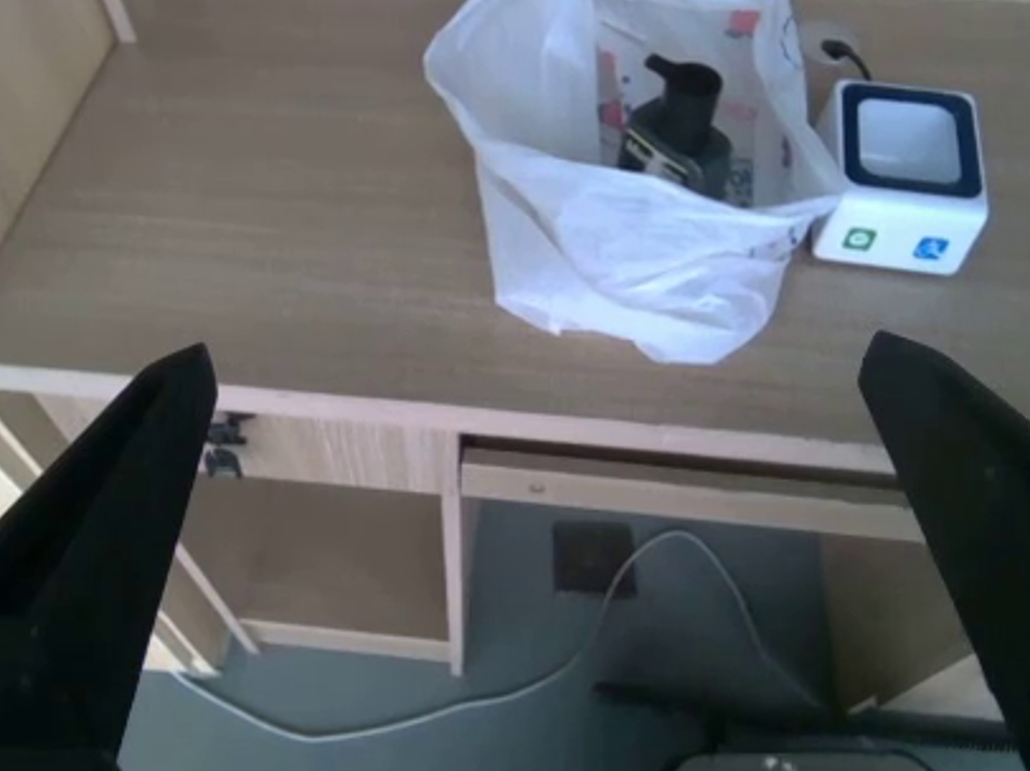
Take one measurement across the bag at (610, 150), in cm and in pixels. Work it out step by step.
Real span ≈ 21.4 cm
Opposite edges: (480, 188), (804, 95)
Apparent span = sqrt((804 - 480)^2 + (188 - 95)^2) = 337 px
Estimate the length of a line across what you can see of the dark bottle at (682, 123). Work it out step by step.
Real span ≈ 5.0 cm
Opposite edges: (636, 110), (724, 136)
Apparent span = sqrt((724 - 636)^2 + (136 - 110)^2) = 92 px
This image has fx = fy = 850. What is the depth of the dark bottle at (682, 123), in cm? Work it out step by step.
Distance = focal length * real span / apparent span = 850 * 5.0 / 92 = 46.2 cm
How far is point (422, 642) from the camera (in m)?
1.003
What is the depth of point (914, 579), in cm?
89.6
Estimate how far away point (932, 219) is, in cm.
50.6
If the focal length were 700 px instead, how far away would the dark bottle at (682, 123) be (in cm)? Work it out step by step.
Distance = focal length * real span / apparent span = 700 * 5.0 / 92 = 38.0 cm
